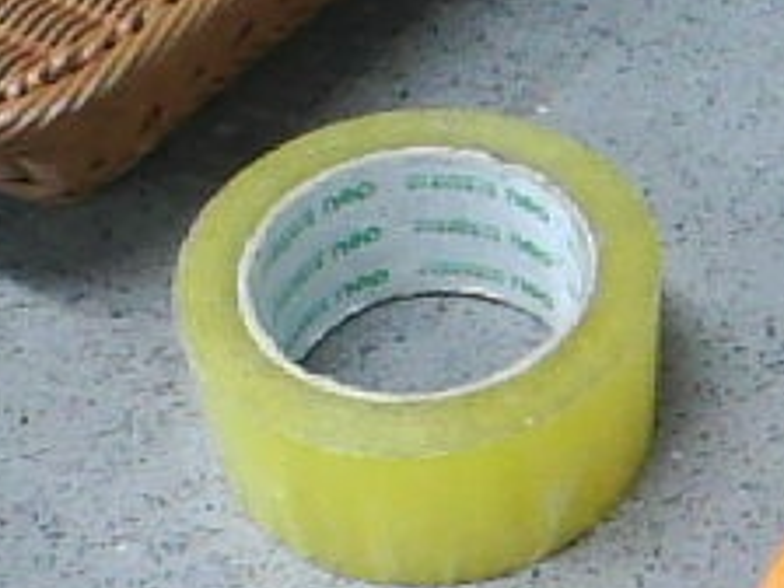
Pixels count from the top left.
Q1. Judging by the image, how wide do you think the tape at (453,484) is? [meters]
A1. 0.104 meters

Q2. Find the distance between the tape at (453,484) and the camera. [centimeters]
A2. 36.7 centimeters

